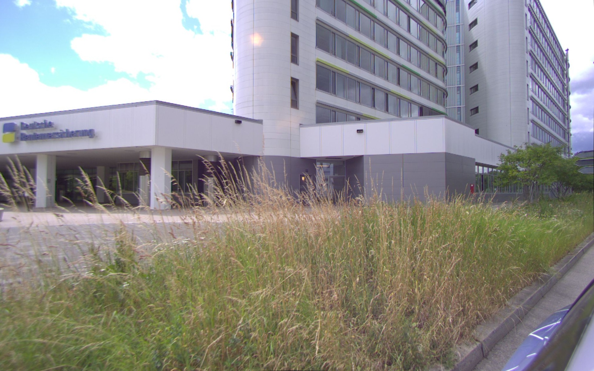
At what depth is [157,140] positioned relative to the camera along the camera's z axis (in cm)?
1702

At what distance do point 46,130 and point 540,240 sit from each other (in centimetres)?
2500

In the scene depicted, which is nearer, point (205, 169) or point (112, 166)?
point (205, 169)

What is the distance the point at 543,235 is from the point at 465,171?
1797 centimetres

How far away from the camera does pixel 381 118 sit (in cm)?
2138

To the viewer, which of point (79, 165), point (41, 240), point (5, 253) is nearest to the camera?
point (5, 253)

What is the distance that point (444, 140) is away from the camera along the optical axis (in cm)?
2011

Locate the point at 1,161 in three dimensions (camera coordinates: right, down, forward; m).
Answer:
(-24.96, -1.69, 26.30)

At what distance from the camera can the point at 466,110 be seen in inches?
1948

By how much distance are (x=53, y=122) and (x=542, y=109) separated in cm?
6211

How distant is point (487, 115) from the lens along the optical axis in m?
44.5

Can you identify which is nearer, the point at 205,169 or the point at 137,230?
the point at 137,230

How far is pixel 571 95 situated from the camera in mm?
68854

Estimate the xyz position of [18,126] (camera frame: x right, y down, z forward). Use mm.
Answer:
(-18342, -3533, 20507)

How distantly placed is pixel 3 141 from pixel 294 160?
65.2 ft

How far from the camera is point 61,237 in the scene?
24.3 feet

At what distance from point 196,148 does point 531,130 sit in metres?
46.8

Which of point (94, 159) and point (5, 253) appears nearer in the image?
point (5, 253)

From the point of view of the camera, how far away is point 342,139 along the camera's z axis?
22195mm

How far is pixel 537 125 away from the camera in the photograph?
45.4m

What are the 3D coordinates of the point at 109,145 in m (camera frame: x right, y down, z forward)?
(-10.76, -2.06, 17.96)

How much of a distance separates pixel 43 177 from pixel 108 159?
444 cm

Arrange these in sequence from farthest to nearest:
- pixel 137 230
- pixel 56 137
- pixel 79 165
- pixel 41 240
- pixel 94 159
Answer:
pixel 79 165, pixel 94 159, pixel 56 137, pixel 137 230, pixel 41 240
